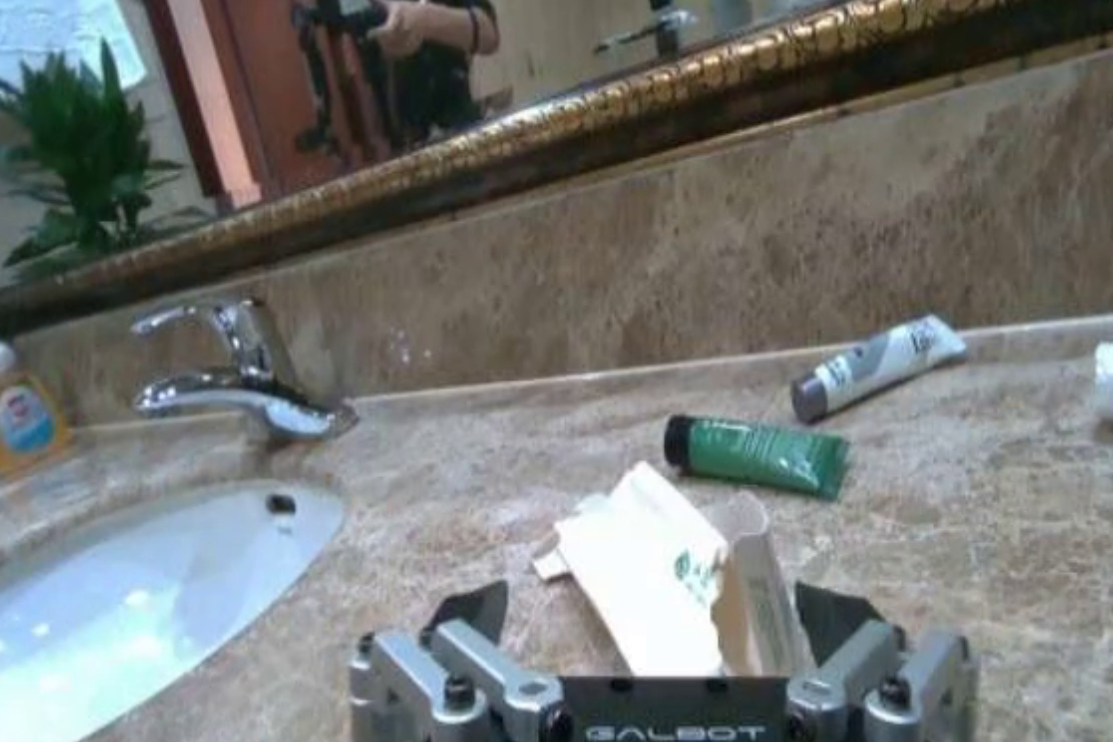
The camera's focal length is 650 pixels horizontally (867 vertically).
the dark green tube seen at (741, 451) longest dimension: 10.1 centimetres
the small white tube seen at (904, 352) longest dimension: 11.0 centimetres
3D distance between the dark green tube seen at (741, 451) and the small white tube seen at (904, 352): 12.8 centimetres
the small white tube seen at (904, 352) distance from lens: 40.7 centimetres
